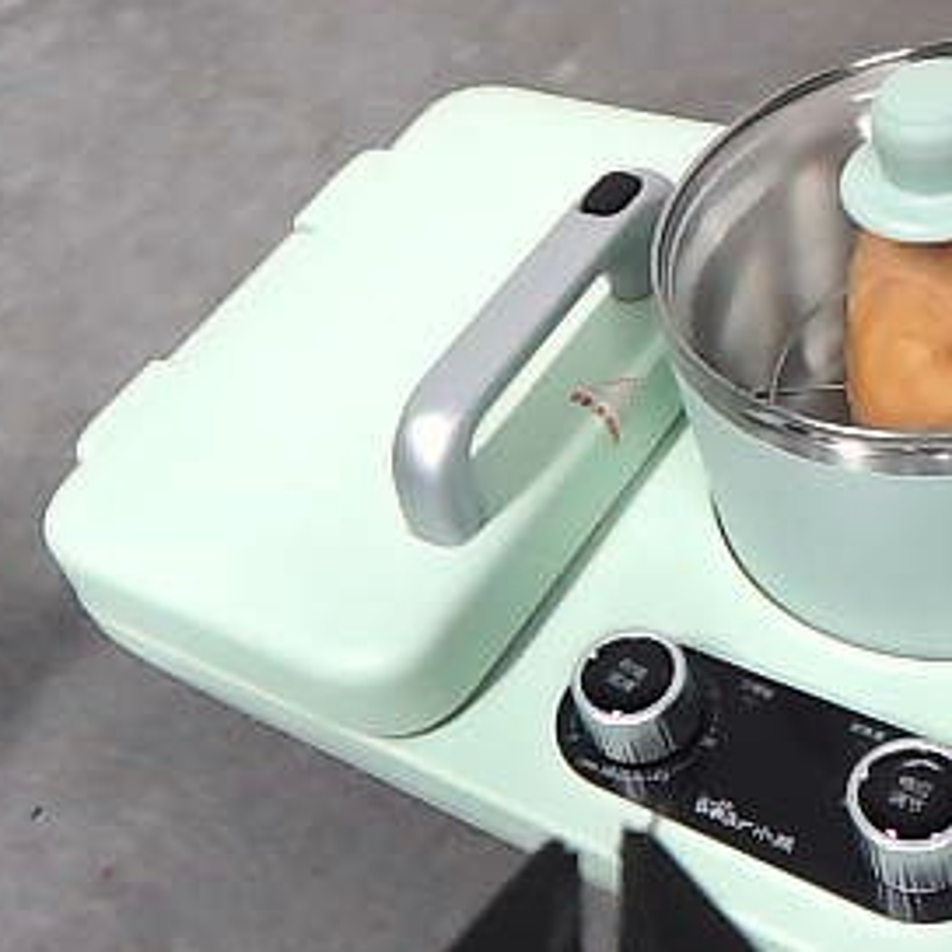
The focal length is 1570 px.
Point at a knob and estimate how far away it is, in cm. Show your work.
Position in the image: (908, 796)
Edges: (917, 740), (917, 890)
Size in pixels = 890 - 740 = 150 px
True size ≈ 3.7 cm
Distance = focal length · true size / size in pixels = 1570 · 3.7 / 150 = 38.7 cm
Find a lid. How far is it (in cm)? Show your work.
Position in the image: (939, 169)
Edges: (938, 57), (938, 239)
Size in pixels = 239 - 57 = 182 px
True size ≈ 4.6 cm
Distance = focal length · true size / size in pixels = 1570 · 4.6 / 182 = 39.7 cm
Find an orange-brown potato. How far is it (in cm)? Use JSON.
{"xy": [939, 316], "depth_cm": 40.3}
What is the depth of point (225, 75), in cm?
84.2
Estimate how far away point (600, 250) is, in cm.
47.4
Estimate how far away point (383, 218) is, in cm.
57.3
